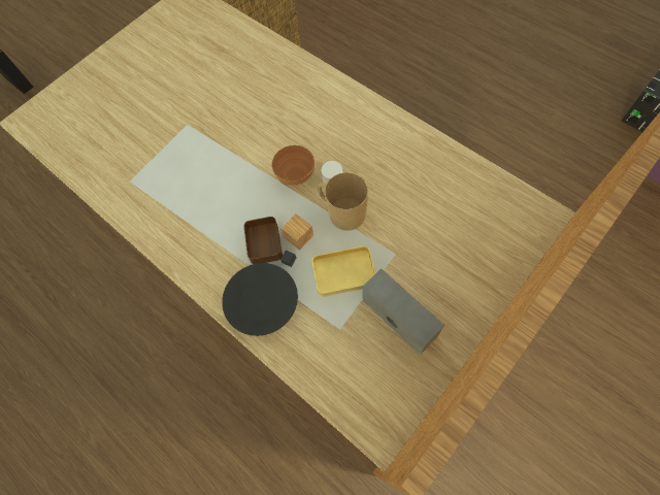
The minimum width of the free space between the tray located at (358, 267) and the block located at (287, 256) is 0.04 m.
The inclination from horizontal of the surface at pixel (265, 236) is 0 deg.
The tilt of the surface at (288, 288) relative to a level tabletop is 25 deg.
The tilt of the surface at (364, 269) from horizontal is 0 deg.
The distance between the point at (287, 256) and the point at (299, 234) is 0.06 m.
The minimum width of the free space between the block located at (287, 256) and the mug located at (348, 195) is 0.12 m.
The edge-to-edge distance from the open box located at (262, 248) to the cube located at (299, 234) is 0.01 m.
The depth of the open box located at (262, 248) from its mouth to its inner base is 0.03 m.
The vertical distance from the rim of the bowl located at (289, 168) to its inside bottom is 0.05 m.
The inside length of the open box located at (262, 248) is 0.10 m.
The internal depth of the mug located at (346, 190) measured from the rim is 0.10 m.
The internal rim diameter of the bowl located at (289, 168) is 0.10 m.
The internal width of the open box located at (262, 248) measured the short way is 0.07 m.
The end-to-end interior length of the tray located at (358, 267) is 0.13 m.
